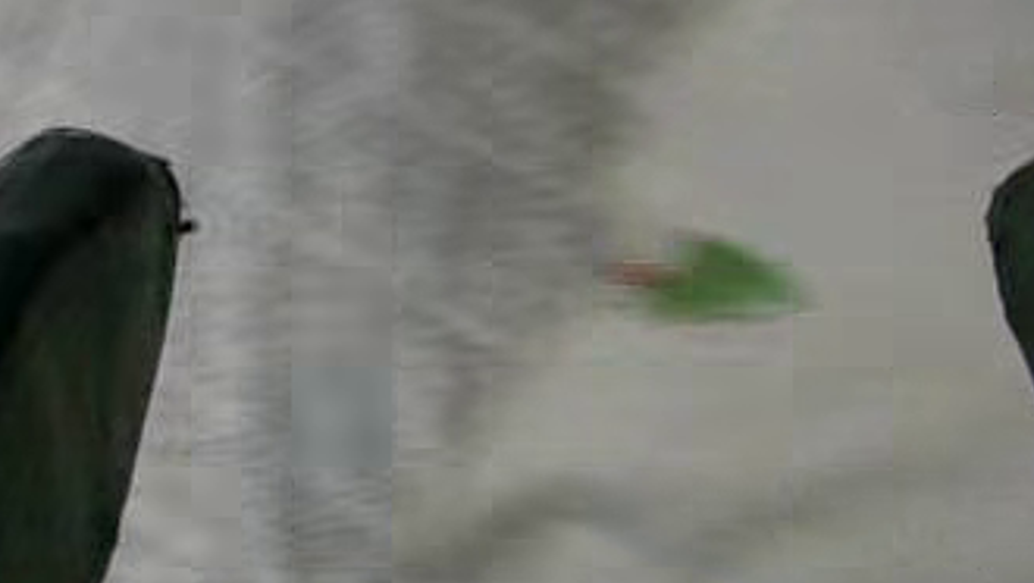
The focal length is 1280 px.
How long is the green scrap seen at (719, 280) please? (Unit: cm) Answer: 5.5 cm.
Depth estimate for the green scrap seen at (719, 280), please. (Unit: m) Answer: Somewhere near 0.402 m.
